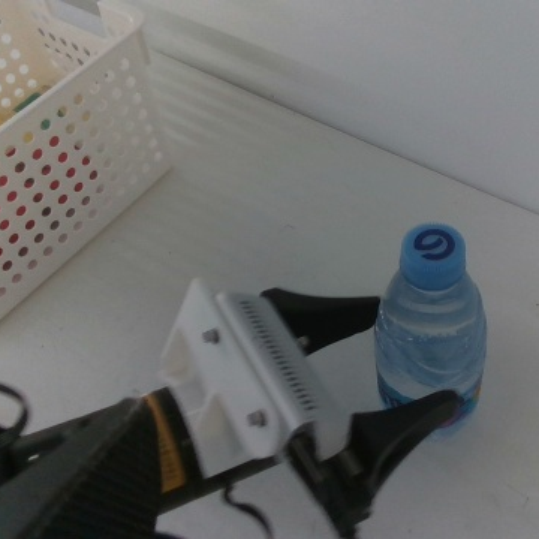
Q: would 0.4 m of forward travel leave the gripper short of the bottle at (430, 324)
A: No
Q: Where's the dustbin at (29, 165) relative to the claw, left or right?
A: left
Q: How far past the fingertips, in the pointing direction, is the dustbin at (29, 165), in m? Number only.
A: 0.355
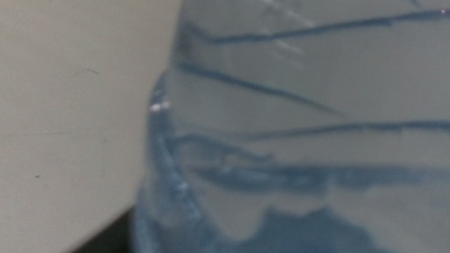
Q: would 0.07 m of forward travel leave the gripper short of the bottle
A: Yes
Q: Where's the bottle relative to the claw, left or right?
A: right
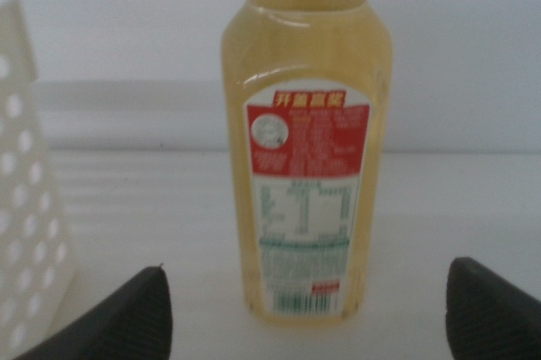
Q: would 0.093 m of forward travel leave the gripper short of the yellow bottle at (308, 171)
A: No
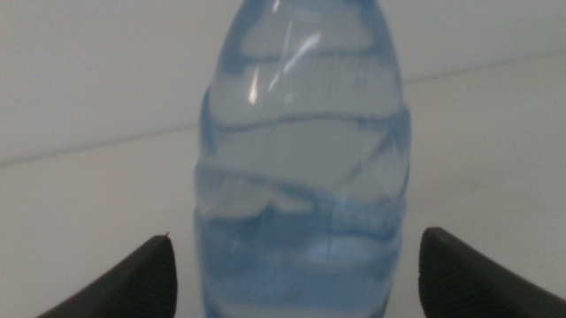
Q: would 0.2 m of forward travel leave the gripper short of the bottle
A: No
